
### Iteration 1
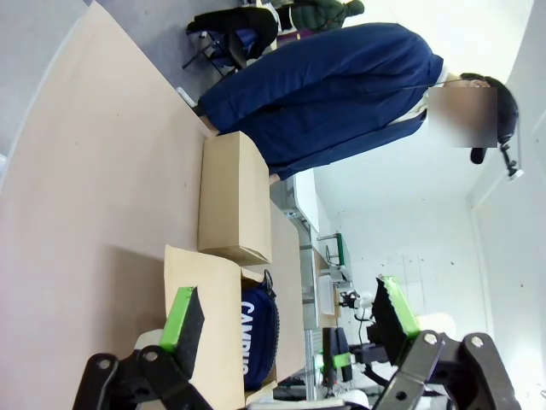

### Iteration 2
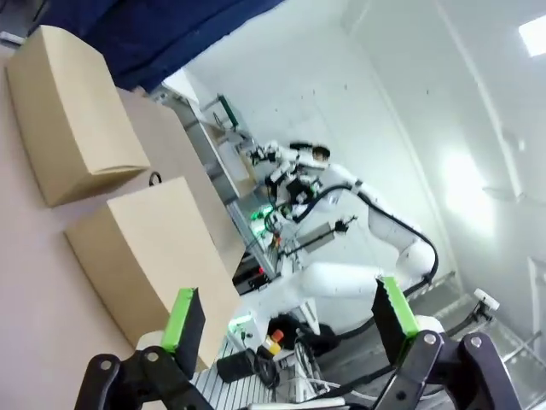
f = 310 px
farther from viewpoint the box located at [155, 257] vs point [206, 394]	point [206, 394]
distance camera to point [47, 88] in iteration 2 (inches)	11
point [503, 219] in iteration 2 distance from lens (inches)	86
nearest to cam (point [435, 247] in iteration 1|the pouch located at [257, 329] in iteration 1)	pouch located at [257, 329] in iteration 1
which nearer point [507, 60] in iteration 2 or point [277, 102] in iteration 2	point [507, 60] in iteration 2
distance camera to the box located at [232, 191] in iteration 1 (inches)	22
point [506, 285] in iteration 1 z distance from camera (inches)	99
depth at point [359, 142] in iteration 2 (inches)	141
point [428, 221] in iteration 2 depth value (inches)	139
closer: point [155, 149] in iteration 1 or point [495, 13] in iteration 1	point [155, 149] in iteration 1
